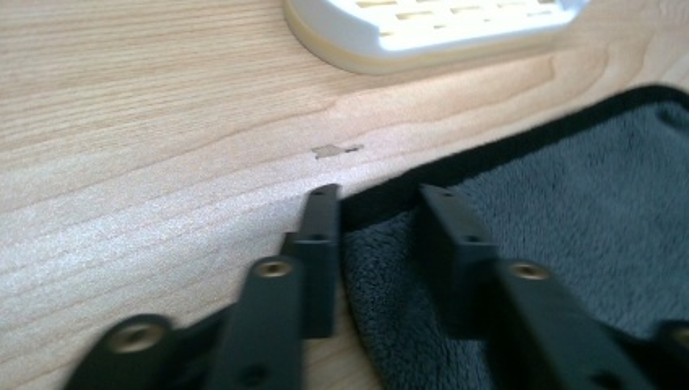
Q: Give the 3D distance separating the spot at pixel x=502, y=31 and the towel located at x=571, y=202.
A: 86 mm
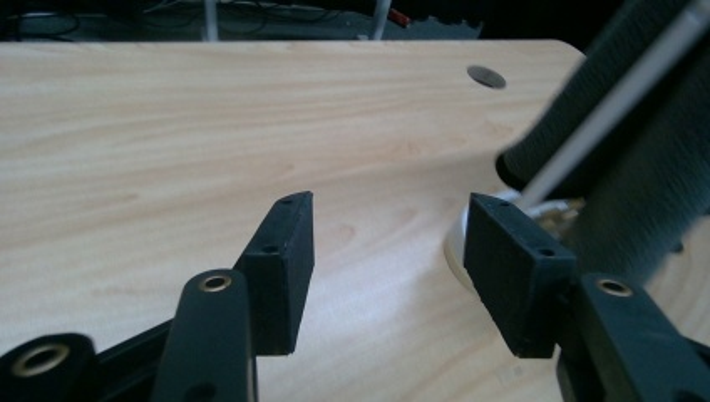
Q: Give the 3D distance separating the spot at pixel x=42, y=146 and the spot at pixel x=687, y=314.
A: 440 mm
